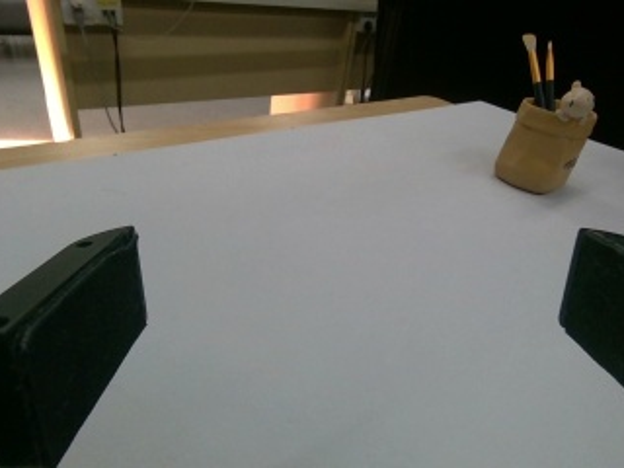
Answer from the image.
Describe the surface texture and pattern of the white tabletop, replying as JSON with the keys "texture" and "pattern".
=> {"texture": "smooth", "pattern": "plain"}
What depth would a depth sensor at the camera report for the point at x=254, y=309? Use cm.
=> 23.2 cm.
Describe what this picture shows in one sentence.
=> Two dark gripper fingers reach over a white tabletop, with a tan holder containing two brush-like tools and decorated with a small animal figure standing toward the far right.
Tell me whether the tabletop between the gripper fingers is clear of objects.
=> Yes, it is clear.
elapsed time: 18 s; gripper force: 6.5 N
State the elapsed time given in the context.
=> 18 s
